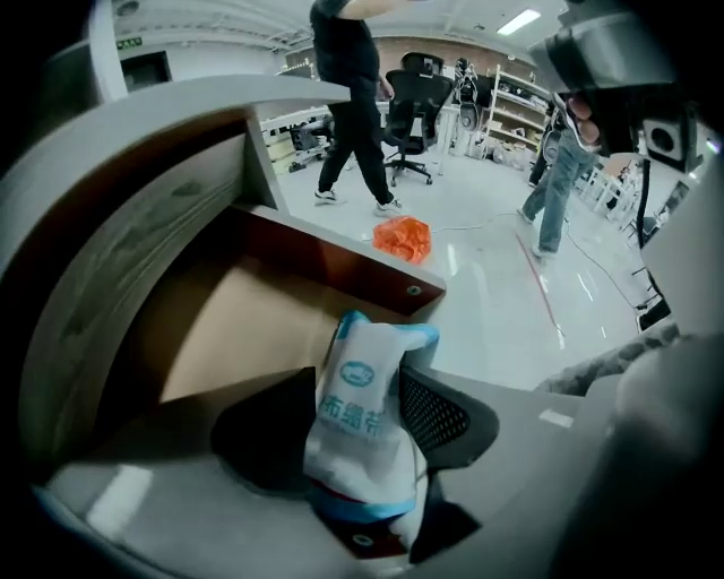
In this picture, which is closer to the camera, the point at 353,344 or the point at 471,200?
the point at 353,344

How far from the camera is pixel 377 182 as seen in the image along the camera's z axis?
3.396 ft

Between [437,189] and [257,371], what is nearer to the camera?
[257,371]

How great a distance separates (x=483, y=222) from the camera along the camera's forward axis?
3.757ft

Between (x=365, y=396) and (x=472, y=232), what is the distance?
1.34 metres

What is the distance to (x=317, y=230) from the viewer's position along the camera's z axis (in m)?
0.12

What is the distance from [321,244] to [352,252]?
2.3cm

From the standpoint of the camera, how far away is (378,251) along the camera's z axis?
129 millimetres

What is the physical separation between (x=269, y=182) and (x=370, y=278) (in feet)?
0.35

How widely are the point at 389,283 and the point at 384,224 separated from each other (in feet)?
2.94

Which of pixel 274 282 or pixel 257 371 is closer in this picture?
pixel 257 371

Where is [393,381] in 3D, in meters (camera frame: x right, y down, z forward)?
(0.019, 0.058, 0.095)

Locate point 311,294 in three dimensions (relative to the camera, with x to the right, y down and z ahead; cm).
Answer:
(-4.4, 0.8, 14.8)

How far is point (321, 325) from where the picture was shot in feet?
0.45

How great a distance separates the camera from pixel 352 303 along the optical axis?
0.16m

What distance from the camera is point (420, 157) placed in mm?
2104

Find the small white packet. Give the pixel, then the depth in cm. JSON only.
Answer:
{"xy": [364, 420], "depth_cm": 8.3}

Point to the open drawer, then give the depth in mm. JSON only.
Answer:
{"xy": [341, 266], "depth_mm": 135}

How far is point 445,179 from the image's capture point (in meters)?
1.64
